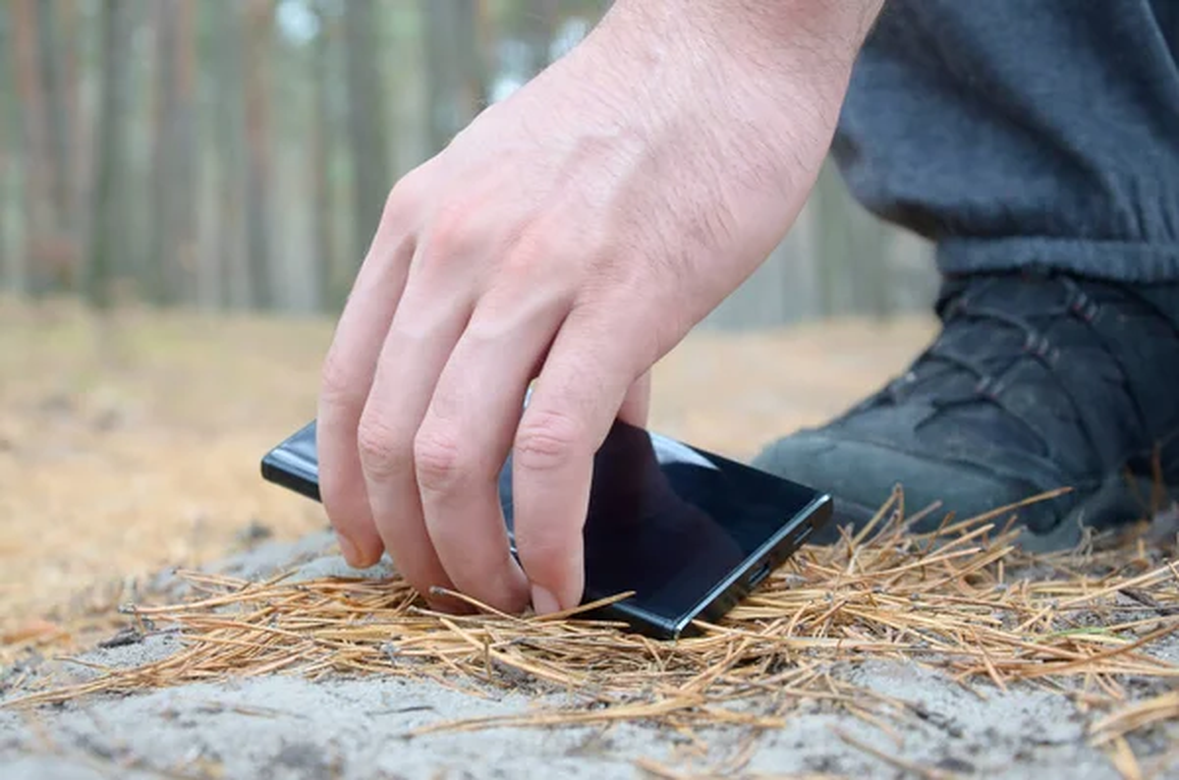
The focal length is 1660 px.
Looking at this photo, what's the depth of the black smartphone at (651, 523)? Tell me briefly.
0.434 metres or so.
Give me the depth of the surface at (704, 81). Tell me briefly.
Approximately 0.398 metres.
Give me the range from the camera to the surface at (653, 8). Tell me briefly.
0.411 metres.
